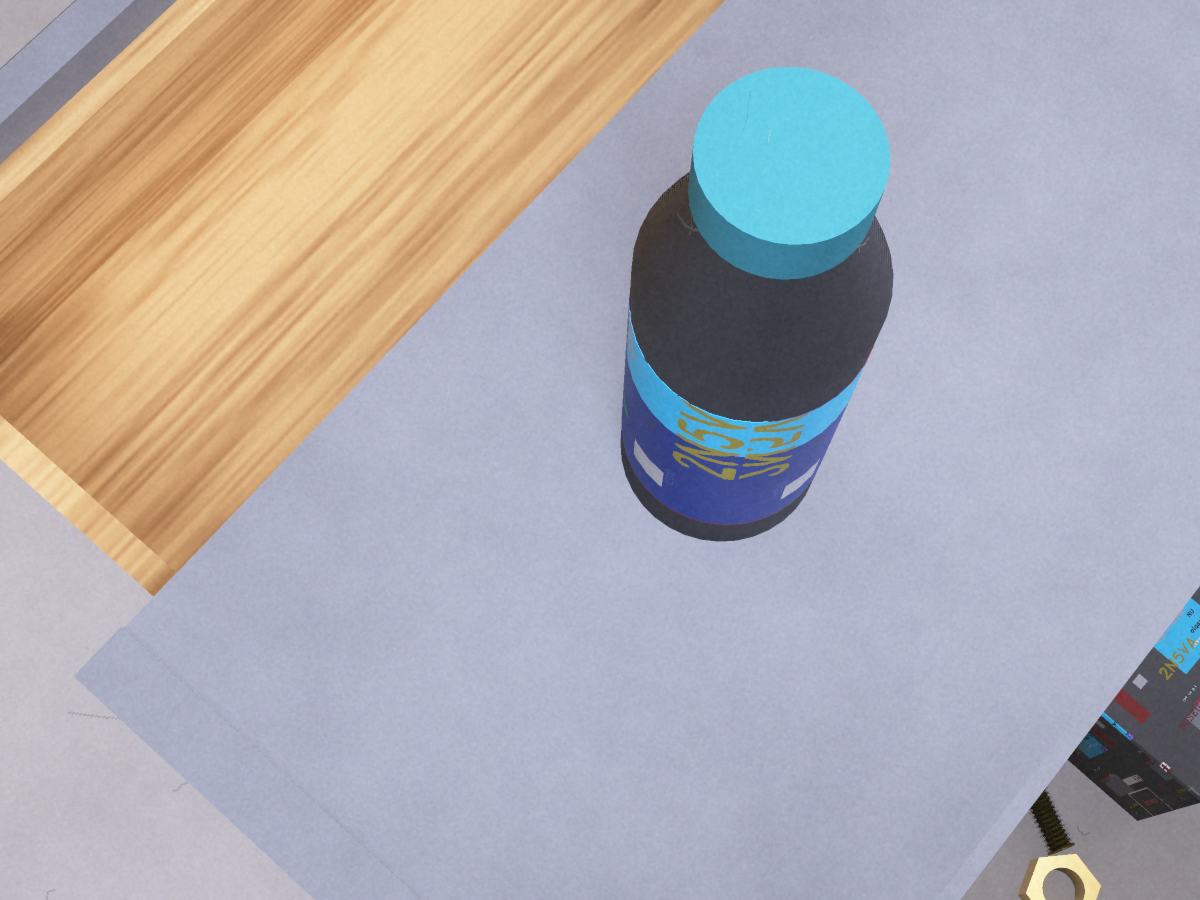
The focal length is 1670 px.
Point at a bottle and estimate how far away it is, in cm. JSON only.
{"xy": [755, 304], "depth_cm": 27.1}
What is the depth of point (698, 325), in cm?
28.0
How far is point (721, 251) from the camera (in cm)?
26.1
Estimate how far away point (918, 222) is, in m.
0.410
